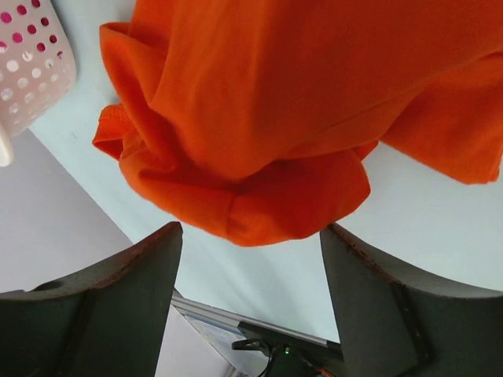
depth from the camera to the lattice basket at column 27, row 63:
209 millimetres
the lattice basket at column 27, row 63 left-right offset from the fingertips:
153 millimetres left
